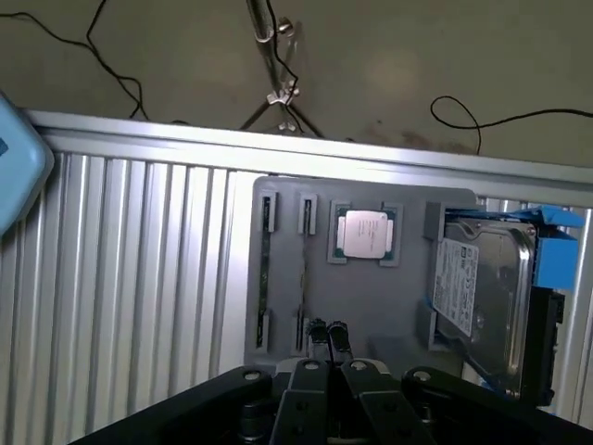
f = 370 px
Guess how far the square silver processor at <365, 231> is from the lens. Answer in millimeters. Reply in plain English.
Along the camera's viewing axis, the square silver processor at <365, 231> is 323 mm out.
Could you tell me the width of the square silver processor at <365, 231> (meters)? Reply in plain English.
A gripper closing on the square silver processor at <365, 231> needs an opening of about 0.049 m.
